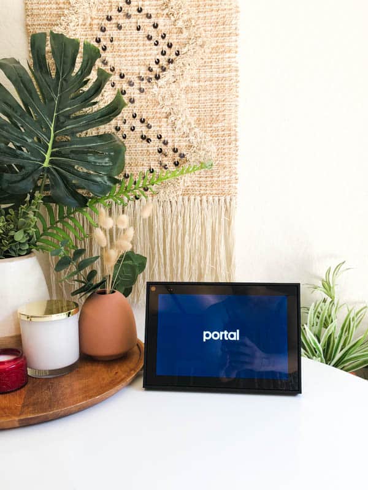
- From the viewpoint of this shot, is the white candle jar under 200 cm away?
= yes
- Using depth, how far is the white candle jar @ (49, 337) from the black device bezel @ (214, 381)? Give it in cm. Just the number.
= 26.4
- Estimate how far from the lens the facebook portal device is. Give it in cm. Just the number.
= 97.9
- How far is the facebook portal device @ (223, 337) to the terracotta vase @ (107, 326)? Give it in cm. Just the number.
= 19.3
- In this picture, how far from the camera is the gold candle lid? Give it in cm. Just the number.
= 97.5
